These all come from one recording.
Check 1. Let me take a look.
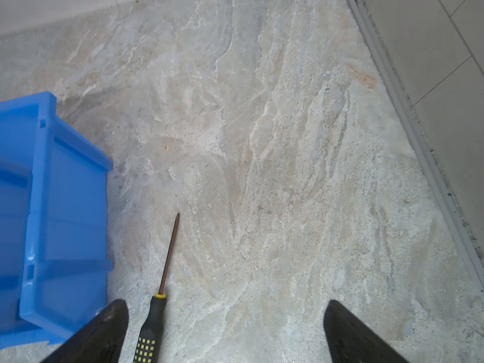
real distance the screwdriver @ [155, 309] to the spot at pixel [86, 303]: 7.5 cm.
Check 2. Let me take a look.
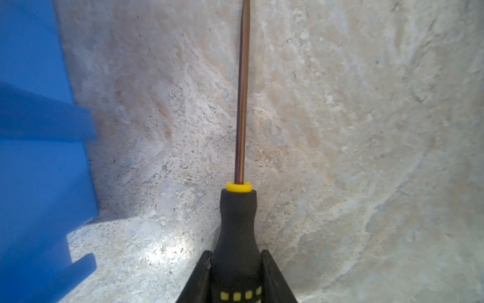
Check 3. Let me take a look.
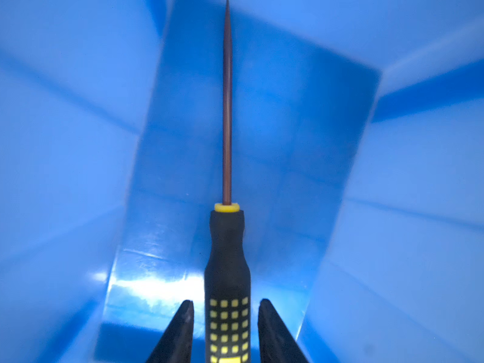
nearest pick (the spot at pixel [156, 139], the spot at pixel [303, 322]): The spot at pixel [156, 139].
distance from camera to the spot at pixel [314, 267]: 13.6 cm.
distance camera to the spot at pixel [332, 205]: 13.4 cm.
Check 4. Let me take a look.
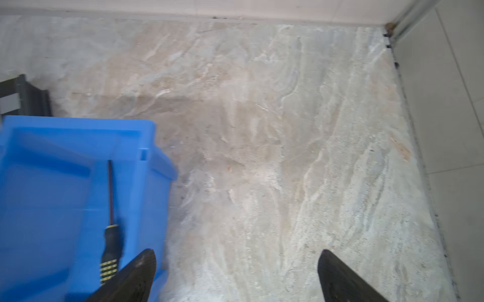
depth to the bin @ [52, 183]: 21.5 cm.
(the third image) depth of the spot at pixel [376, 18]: 9.9 cm.
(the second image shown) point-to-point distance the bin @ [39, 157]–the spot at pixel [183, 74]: 7.2 cm.
